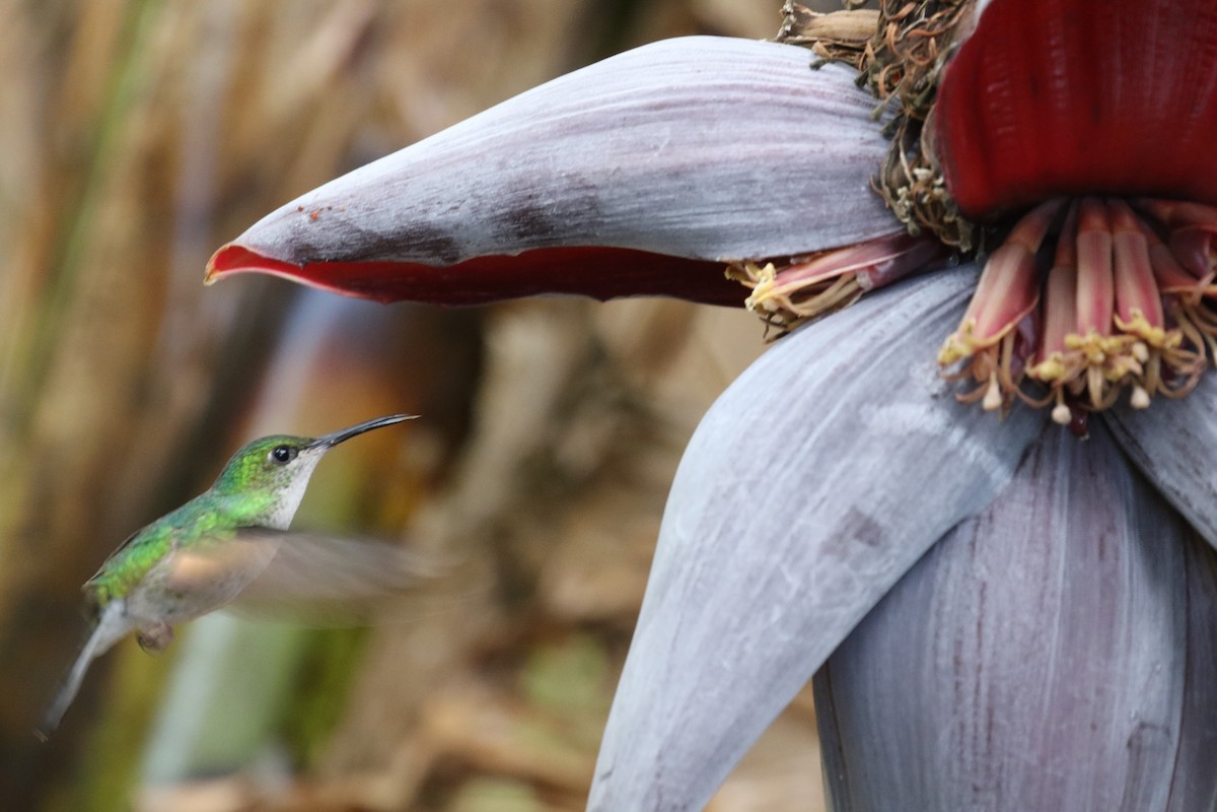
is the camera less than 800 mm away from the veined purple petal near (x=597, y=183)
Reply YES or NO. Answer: YES
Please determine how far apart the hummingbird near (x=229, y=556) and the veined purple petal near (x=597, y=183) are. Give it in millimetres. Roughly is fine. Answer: 132 mm
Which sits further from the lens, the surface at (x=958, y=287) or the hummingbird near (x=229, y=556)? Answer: The hummingbird near (x=229, y=556)
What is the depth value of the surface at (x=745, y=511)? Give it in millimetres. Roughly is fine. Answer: 299 mm
